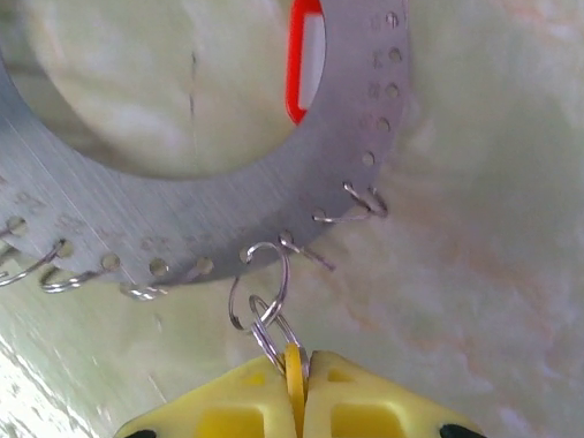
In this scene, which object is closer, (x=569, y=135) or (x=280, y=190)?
(x=280, y=190)

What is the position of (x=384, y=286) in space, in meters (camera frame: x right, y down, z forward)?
(0.031, 0.023, 0.153)

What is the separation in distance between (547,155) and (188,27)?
13.9 cm

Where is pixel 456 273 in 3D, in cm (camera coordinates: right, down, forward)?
(5.9, 2.0, 16.2)

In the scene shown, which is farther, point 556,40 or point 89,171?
point 556,40

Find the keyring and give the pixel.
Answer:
(205, 213)

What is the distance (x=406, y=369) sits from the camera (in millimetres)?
158

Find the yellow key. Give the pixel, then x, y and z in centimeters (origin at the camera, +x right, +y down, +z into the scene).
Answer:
(294, 367), at (0.0, 2.7, 8.2)

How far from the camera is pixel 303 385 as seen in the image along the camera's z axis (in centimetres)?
7.7

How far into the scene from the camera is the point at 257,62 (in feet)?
0.448

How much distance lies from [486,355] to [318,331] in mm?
68

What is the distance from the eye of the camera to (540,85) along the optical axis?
6.63 inches

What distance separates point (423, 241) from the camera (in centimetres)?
15.7

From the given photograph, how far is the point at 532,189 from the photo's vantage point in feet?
0.557

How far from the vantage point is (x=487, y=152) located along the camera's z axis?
0.163 m

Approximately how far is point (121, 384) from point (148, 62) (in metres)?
0.093

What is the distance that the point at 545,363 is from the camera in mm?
176

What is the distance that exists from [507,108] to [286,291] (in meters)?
0.106

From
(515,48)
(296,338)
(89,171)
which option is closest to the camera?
(89,171)
